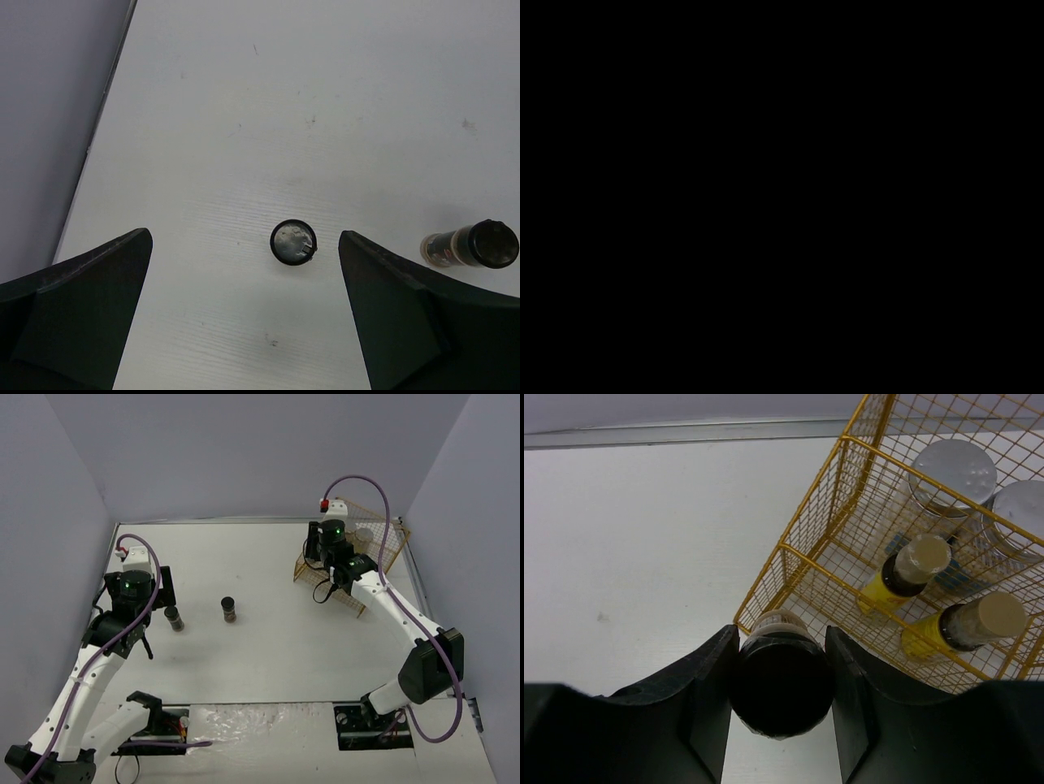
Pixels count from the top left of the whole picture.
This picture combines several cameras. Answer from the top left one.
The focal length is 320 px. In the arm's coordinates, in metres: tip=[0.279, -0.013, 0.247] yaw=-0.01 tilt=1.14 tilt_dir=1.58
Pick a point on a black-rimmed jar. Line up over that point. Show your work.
Black-rimmed jar: pixel (292, 242)
Where the gripper would land: (262, 264)
Gap right in the picture ≈ 0.030 m
Gap up in the picture ≈ 0.012 m
Picture right, in the arm's axes = (cos(yaw), sin(yaw)) = (cos(-0.01), sin(-0.01)) = (1.000, -0.010)
Picture up, in the arm's axes = (-sin(yaw), cos(yaw)) = (0.010, 1.000)
Move = gap right × picture right + gap up × picture up = 0.030 × (1.000, -0.010) + 0.012 × (0.010, 1.000) = (0.030, 0.012) m
New position = tip + move = (0.279, -0.013) + (0.030, 0.012) = (0.309, -0.001) m
Distance to move = √(0.030² + 0.012²) = 0.032 m
Lined up already (within 0.02 m)? 0.032 ≥ 0.02, so no
